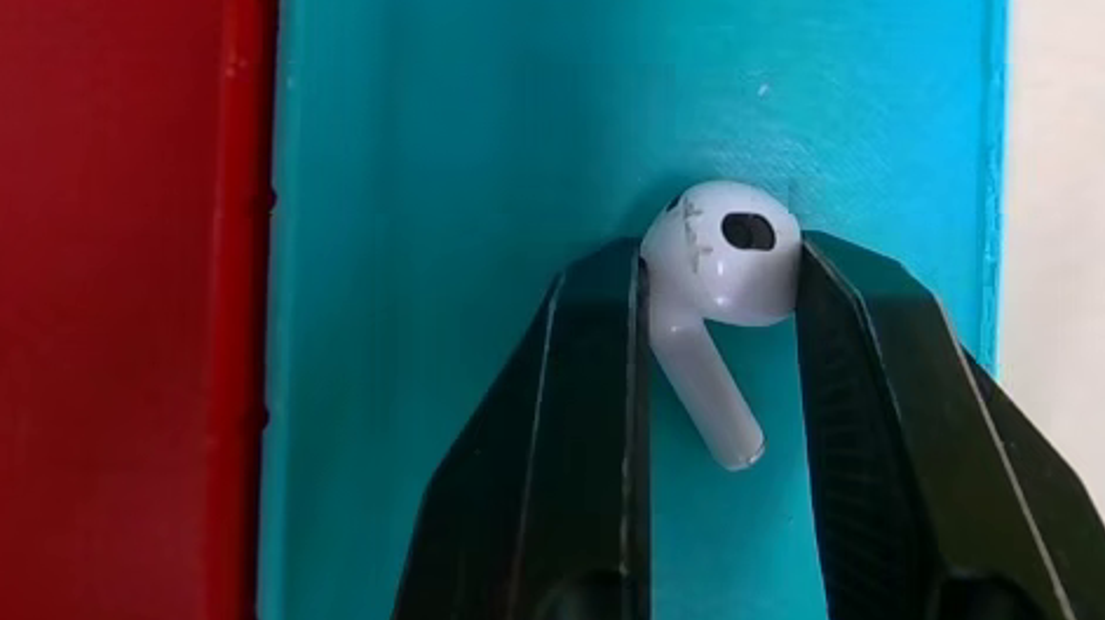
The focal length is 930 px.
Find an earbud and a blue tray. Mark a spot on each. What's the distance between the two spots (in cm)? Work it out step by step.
Earbud: pixel (714, 280), depth ≈ 9.0 cm
Blue tray: pixel (489, 36), depth ≈ 10.2 cm
Difference across the image ≈ 3.5 cm
Depth difference = 10.2 − 9.0 = 1.2 cm
Straight-line distance = √(difference across the image² + depth difference²) = √(3.5² + 1.2²) = 3.7 cm
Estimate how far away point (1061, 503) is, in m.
0.06
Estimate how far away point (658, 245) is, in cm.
9.3
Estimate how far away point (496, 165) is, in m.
0.10
